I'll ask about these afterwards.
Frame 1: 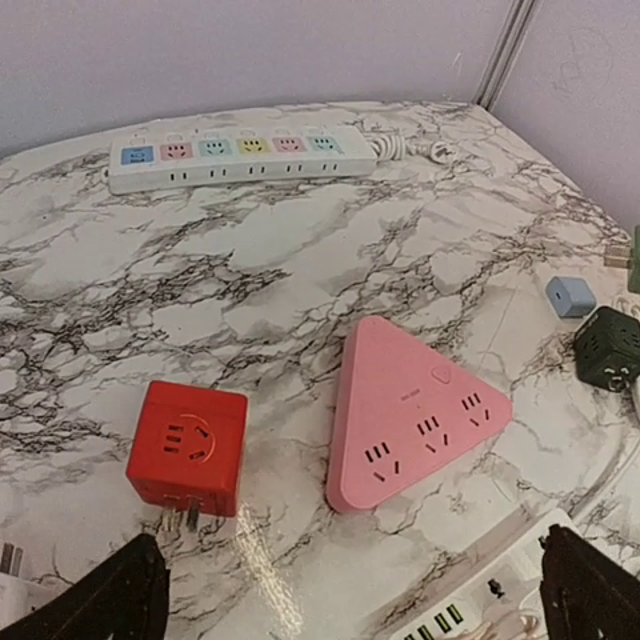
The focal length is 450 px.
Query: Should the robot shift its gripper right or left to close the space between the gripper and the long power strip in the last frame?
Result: left
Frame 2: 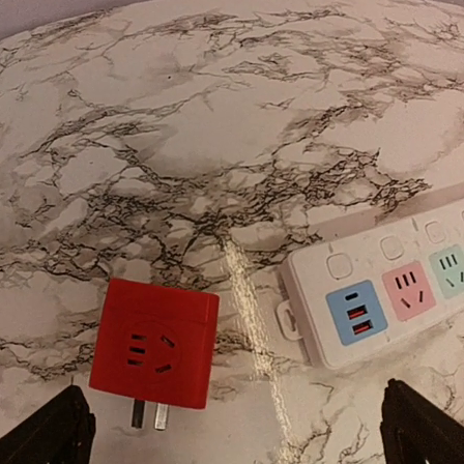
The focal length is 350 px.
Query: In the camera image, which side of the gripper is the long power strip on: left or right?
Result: right
